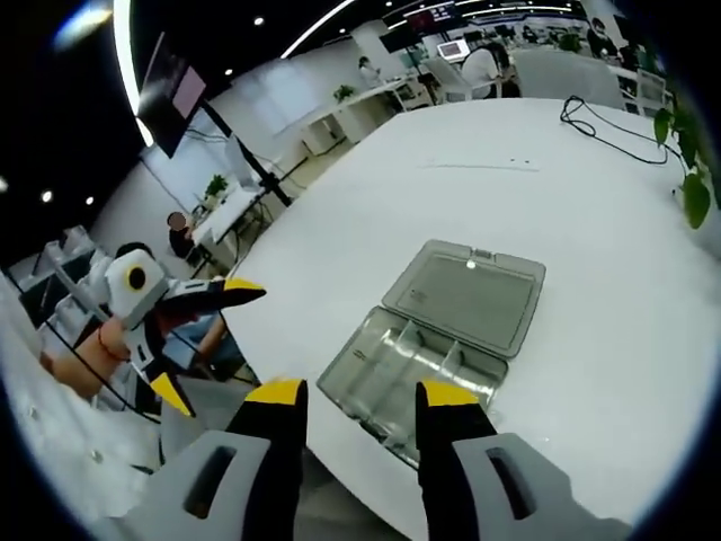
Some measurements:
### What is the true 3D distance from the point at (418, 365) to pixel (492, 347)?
0.088 m

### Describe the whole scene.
A wide-angle view looks down over a white table in an office, with a clear grey plastic case on it and black gripper jaws with yellow tips at the bottom. A second yellow-tipped gripper is on the left, near a person's arm. Behind the table are desks, screens, plants and several people under a dark ceiling with bright lights.

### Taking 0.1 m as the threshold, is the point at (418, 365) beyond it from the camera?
yes

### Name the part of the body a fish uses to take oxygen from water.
A fish uses its gills to take oxygen from water.

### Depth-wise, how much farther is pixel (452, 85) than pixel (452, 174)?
0.830 m

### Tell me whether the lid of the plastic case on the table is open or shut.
The lid is open.

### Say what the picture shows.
The picture shows yellow-tipped gripper jaws in front of a see-through grey compartment case on a white table in a busy office.

